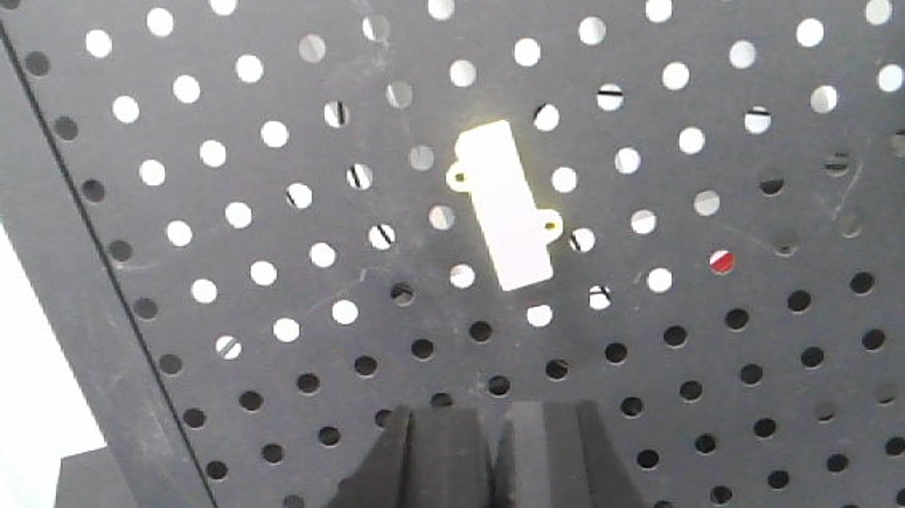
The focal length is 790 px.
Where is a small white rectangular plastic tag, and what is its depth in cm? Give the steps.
Pixel: (507, 210)
Edge pixels: (468, 131), (544, 280)
Apparent span = √((544 - 468)² + (280 - 131)²) = 167 px
Real span ≈ 3.9 cm
Distance = focal length × real span / apparent span = 790 × 3.9 / 167 = 18.4 cm
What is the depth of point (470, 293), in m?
0.197
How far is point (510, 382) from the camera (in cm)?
20.3
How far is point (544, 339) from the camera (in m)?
0.200
